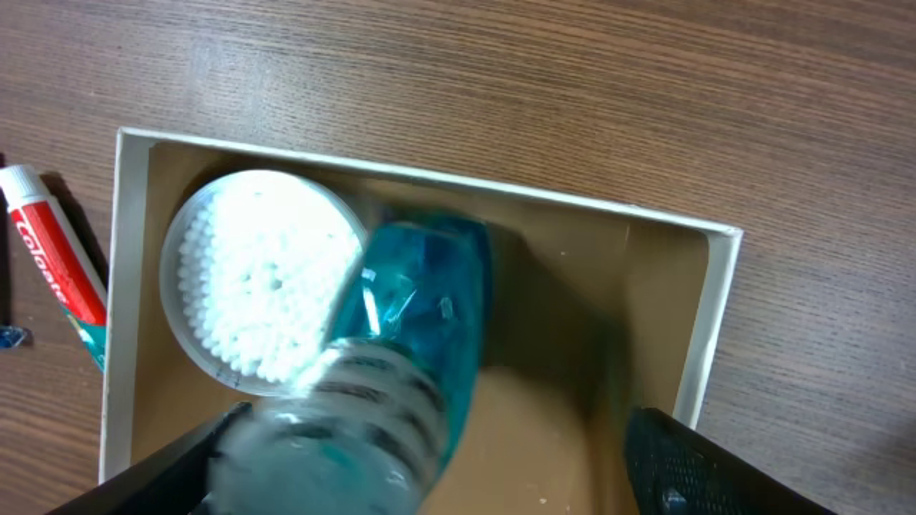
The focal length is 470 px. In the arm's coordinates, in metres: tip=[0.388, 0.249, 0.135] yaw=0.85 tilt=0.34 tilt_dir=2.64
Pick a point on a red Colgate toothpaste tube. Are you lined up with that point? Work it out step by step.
Red Colgate toothpaste tube: at (39, 219)
Going straight down, the gripper lands at: (476, 296)
Gap right in the picture ≈ -0.226 m
Gap up in the picture ≈ 0.038 m
Picture right, in the arm's axes = (cos(yaw), sin(yaw)) = (cos(0.85), sin(0.85)) = (0.660, 0.751)
Picture up, in the arm's axes = (-sin(yaw), cos(yaw)) = (-0.751, 0.660)
Move = gap right × picture right + gap up × picture up = -0.226 × (0.660, 0.751) + 0.038 × (-0.751, 0.660) = (-0.178, -0.145) m
Goal = tip + move = (0.388, 0.249) + (-0.178, -0.145) = (0.210, 0.104) m
Distance to move = √((-0.178)² + (-0.145)²) = 0.230 m
Lined up (within 0.02 m)? 0.230 ≥ 0.02, so no
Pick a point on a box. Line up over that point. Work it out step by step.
Box: at (616, 271)
Going straight down, the gripper lands at: (476, 296)
Gap right in the picture ≈ 0.069 m
Gap up in the picture ≈ 0.014 m
Picture right, in the arm's axes = (cos(yaw), sin(yaw)) = (cos(0.85), sin(0.85)) = (0.660, 0.751)
Picture up, in the arm's axes = (-sin(yaw), cos(yaw)) = (-0.751, 0.660)
Move = gap right × picture right + gap up × picture up = 0.069 × (0.660, 0.751) + 0.014 × (-0.751, 0.660) = (0.035, 0.061) m
Goal = tip + move = (0.388, 0.249) + (0.035, 0.061) = (0.423, 0.310) m
Distance to move = √(0.035² + 0.061²) = 0.070 m
Lined up before moving (within 0.02 m)? 0.070 ≥ 0.02, so no
